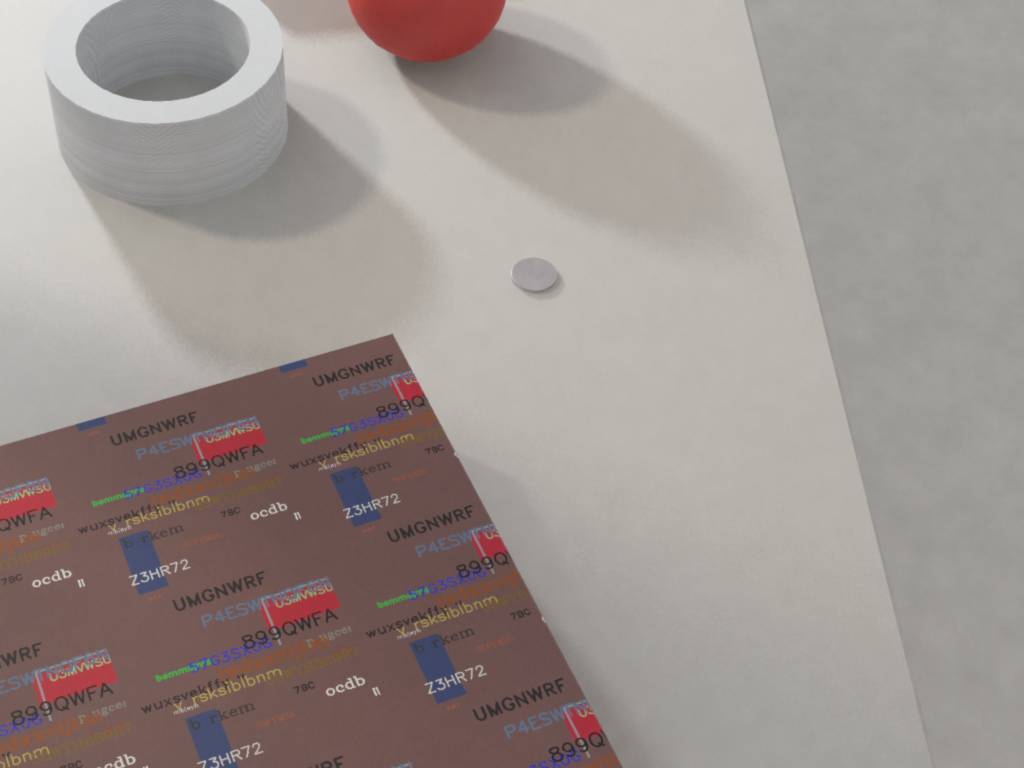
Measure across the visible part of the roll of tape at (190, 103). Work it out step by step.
True span ≈ 10.1 cm
Edge pixels: (51, 103), (285, 103)
Span in the image = 285 - 51 = 234 px
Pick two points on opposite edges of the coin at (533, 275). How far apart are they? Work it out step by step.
True span ≈ 1.9 cm
Edge pixels: (511, 275), (556, 275)
Span in the image = 556 - 511 = 45 px
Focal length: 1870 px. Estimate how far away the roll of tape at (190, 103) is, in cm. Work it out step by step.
Depth = focal length * true span / span in the image = 1870 * 10.1 / 234 = 80.7 cm
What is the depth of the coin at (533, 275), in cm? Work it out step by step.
Depth = focal length * true span / span in the image = 1870 * 1.9 / 45 = 79.0 cm
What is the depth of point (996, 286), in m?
1.984
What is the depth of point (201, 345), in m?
0.769
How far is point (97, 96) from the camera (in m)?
0.795
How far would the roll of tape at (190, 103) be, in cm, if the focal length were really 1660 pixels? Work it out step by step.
Depth = focal length * true span / span in the image = 1660 * 10.1 / 234 = 71.6 cm
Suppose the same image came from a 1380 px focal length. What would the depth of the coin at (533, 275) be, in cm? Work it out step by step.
Depth = focal length * true span / span in the image = 1380 * 1.9 / 45 = 58.3 cm
